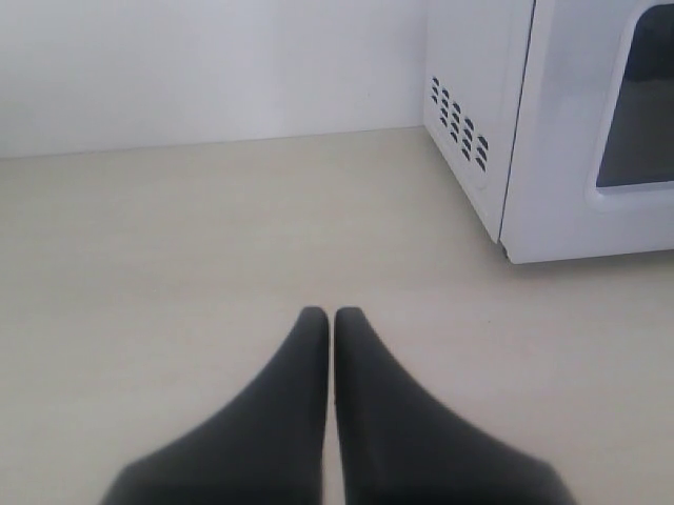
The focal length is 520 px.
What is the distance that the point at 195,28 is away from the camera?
582 millimetres

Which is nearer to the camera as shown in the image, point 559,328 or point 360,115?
point 559,328

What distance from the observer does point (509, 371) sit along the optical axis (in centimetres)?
33.5

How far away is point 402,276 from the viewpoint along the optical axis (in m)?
0.421

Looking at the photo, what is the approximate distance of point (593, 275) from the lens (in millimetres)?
406

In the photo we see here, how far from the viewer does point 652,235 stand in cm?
39.5

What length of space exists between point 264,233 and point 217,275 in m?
0.068

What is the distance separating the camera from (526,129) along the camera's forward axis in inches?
13.40

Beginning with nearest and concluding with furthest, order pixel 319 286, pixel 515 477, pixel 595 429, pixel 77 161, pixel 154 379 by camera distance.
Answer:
pixel 515 477, pixel 595 429, pixel 154 379, pixel 319 286, pixel 77 161

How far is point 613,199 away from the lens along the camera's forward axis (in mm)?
375

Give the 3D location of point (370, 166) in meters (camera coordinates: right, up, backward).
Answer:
(0.040, 0.071, -0.585)

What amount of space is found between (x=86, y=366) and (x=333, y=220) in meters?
0.241

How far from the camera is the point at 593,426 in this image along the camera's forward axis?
29.9 centimetres

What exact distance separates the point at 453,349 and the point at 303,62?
395 millimetres

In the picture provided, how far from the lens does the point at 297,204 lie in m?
0.526

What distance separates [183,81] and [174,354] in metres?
0.368

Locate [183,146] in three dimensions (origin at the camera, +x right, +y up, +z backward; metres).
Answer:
(-0.193, 0.106, -0.665)

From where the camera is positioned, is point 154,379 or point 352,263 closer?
point 154,379

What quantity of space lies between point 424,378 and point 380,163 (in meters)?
0.306

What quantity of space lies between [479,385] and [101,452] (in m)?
0.230

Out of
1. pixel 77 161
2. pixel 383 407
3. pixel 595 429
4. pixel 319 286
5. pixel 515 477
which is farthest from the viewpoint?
pixel 77 161

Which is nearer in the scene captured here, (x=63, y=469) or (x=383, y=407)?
(x=383, y=407)

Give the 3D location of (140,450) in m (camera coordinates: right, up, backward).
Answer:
(-0.113, -0.129, -0.305)
